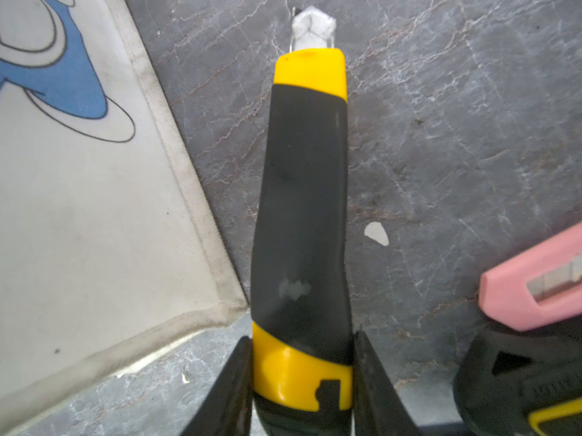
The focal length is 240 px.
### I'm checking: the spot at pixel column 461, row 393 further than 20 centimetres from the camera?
Nope.

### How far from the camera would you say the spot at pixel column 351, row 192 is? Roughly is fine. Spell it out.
Twelve centimetres.

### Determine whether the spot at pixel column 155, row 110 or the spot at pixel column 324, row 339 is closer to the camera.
The spot at pixel column 324, row 339.

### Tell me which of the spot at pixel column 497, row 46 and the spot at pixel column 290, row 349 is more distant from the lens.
The spot at pixel column 497, row 46.

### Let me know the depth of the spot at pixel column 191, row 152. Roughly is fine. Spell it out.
Fifteen centimetres.

